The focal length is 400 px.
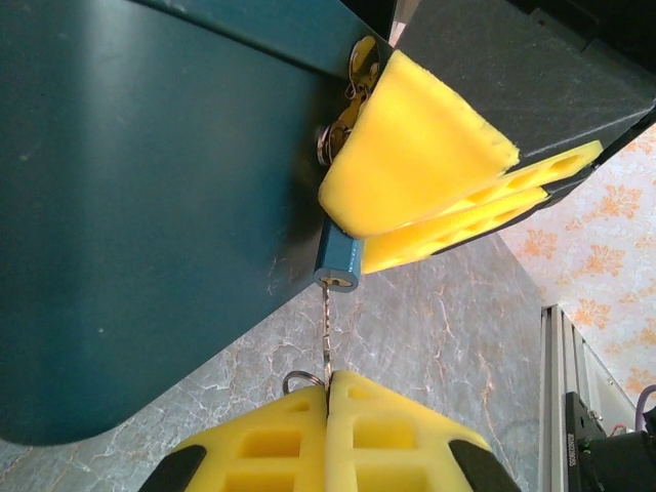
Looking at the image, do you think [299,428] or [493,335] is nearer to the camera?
[299,428]

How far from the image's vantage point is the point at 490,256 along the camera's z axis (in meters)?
0.56

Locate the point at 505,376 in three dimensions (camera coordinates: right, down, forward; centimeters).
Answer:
(18.3, 13.0, 40.1)

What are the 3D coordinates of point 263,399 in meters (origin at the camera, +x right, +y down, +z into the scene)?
(-0.029, 0.076, 0.200)

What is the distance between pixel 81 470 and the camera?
13.7 cm

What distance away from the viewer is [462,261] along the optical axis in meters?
0.48

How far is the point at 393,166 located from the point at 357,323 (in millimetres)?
206

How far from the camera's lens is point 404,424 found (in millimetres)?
71

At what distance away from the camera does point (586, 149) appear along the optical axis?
8.6 cm

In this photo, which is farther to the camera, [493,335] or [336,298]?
[493,335]

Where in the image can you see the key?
(326, 320)

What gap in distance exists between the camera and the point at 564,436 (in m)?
0.42

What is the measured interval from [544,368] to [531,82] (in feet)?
1.72

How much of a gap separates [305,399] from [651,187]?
0.67 metres

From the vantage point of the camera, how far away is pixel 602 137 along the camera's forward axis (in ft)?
0.28

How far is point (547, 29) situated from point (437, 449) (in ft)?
0.32

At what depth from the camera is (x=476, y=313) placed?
0.43 metres

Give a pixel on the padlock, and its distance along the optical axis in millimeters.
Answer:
[338,265], 94 millimeters

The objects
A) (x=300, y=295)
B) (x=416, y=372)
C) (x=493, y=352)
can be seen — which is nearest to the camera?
(x=300, y=295)
